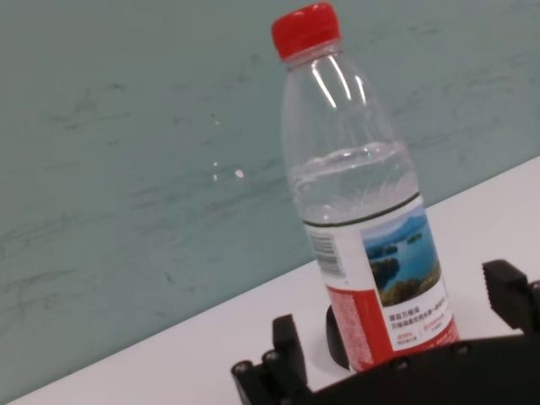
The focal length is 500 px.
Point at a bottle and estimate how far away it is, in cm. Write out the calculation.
Pixel: (353, 181)
Opposite edges: (295, 202), (411, 163)
Size in the image = √((411 − 295)² + (202 − 163)²) = 122 px
Actual size ≈ 6.0 cm
Depth = focal length × actual size ÷ size in the image = 500 × 6.0 ÷ 122 = 24.6 cm
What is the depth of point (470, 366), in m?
0.131
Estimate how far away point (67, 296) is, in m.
0.481
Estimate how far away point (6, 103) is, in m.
0.445
